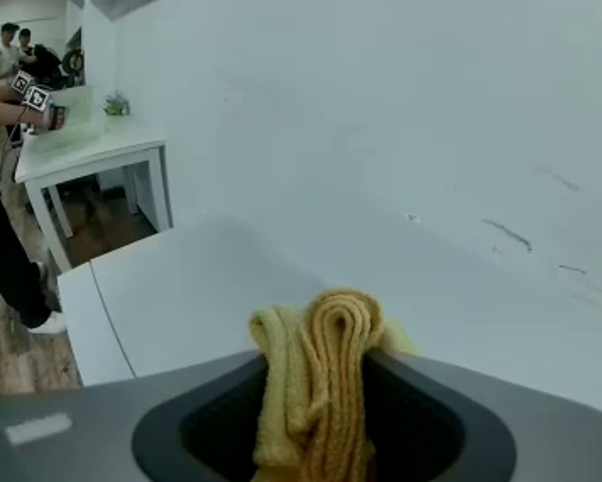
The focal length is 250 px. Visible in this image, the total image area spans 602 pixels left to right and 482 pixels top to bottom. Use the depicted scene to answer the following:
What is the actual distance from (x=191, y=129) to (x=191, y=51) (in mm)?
256

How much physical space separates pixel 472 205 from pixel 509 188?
5.8cm

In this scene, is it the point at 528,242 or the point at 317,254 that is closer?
the point at 528,242

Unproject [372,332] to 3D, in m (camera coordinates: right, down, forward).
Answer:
(0.028, 0.037, 0.097)

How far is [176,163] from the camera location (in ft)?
3.253

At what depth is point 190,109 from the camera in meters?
0.772

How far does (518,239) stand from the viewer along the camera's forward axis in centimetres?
28.6

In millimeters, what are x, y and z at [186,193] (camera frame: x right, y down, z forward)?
(-477, -194, 1017)

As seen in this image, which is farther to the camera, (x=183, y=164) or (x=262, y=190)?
(x=183, y=164)

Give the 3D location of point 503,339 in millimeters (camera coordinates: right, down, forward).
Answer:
(335, 169, 342)

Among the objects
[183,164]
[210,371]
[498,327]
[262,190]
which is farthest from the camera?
[183,164]

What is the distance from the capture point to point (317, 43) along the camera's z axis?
38.6 cm

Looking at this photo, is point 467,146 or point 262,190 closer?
point 467,146

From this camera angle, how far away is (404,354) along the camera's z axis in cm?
9.3

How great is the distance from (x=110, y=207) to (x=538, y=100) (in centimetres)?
256.0

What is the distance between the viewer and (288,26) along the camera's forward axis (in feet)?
1.345

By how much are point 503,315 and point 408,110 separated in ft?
1.171

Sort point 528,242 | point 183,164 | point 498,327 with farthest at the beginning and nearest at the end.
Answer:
point 183,164, point 498,327, point 528,242

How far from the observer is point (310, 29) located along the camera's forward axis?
0.383 metres

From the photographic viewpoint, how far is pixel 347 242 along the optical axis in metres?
0.510

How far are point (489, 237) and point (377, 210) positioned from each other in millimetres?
189

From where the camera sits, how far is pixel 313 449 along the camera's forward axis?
7.9cm

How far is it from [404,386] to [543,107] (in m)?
0.357
